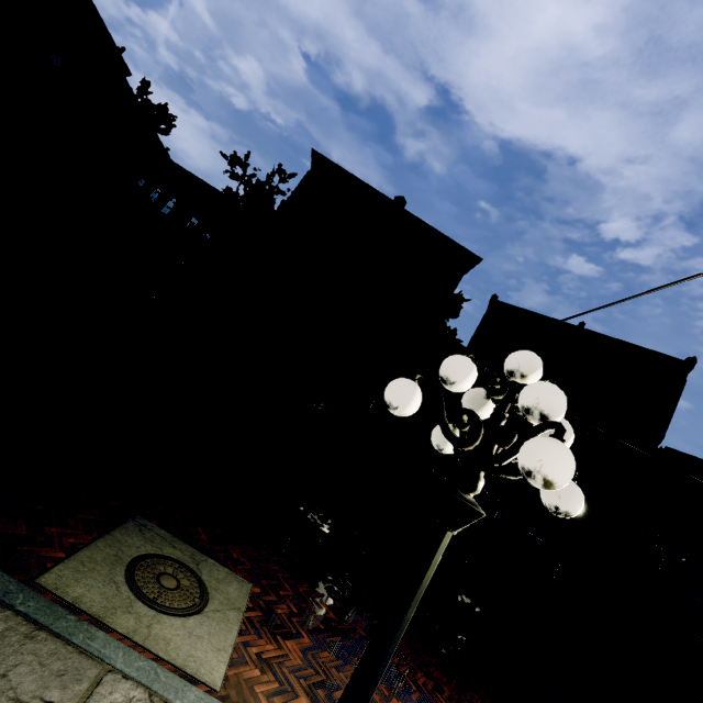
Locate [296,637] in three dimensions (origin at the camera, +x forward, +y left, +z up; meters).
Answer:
(4.80, 0.76, -3.91)

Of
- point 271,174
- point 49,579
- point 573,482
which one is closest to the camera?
point 573,482

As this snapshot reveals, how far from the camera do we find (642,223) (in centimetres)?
7556

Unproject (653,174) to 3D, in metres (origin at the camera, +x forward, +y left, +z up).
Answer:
(73.81, -63.32, 37.25)

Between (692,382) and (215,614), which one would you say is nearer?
(215,614)

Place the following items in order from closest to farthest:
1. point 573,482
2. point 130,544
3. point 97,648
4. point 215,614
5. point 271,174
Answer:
point 573,482, point 97,648, point 215,614, point 130,544, point 271,174

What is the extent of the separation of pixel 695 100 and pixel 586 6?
29104mm

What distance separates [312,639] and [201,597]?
1.74 metres

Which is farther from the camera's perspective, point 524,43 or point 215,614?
point 524,43

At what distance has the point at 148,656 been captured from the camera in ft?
10.8

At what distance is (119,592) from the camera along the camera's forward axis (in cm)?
375

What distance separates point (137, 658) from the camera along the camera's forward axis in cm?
303

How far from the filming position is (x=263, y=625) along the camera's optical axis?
4637 millimetres

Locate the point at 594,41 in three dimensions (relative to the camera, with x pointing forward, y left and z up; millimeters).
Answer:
(72750, -50357, 64225)

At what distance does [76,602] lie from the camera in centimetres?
335

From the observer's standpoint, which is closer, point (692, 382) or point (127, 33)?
point (692, 382)

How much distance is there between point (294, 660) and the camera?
437 centimetres

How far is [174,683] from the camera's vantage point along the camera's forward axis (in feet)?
9.87

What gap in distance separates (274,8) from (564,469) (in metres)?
112

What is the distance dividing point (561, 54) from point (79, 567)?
356 feet

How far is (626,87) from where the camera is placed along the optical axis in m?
73.0

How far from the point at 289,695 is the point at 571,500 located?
3824 millimetres

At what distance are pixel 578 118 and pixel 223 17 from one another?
8253cm
